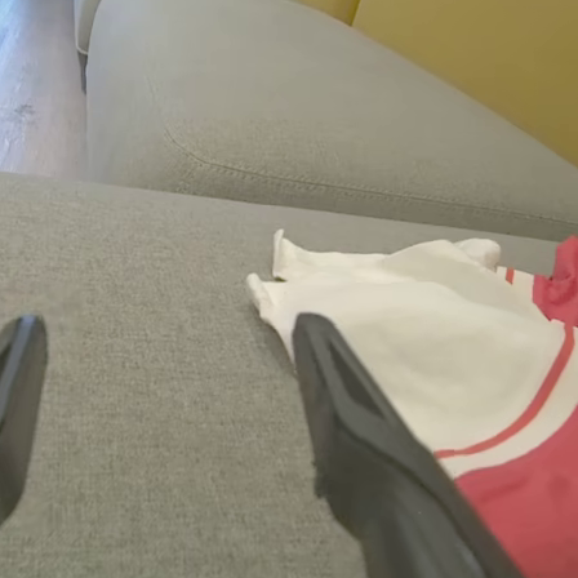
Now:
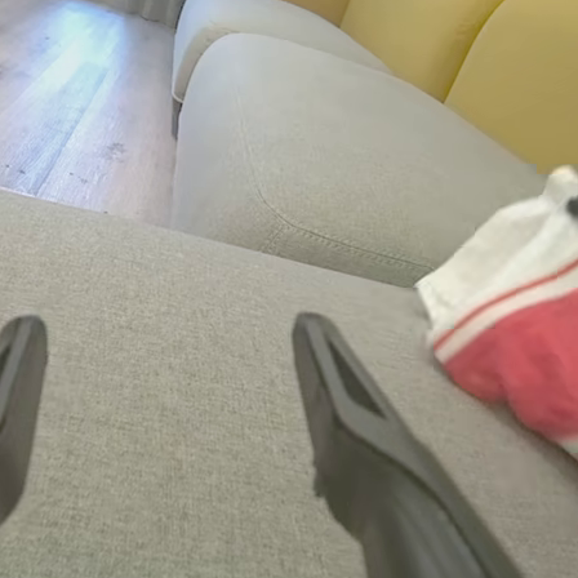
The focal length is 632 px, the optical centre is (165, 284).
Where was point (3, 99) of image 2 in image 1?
out of view
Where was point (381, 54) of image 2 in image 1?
out of view
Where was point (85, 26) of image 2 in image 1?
out of view
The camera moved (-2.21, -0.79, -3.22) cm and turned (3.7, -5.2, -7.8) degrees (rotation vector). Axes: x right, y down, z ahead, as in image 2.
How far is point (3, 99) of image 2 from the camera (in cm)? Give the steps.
Match in image 1: out of view, so can't triangulate
Estimated depth ≈ 165.9 cm
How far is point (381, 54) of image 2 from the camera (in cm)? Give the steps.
Match in image 1: out of view, so can't triangulate
Estimated depth ≈ 200.8 cm
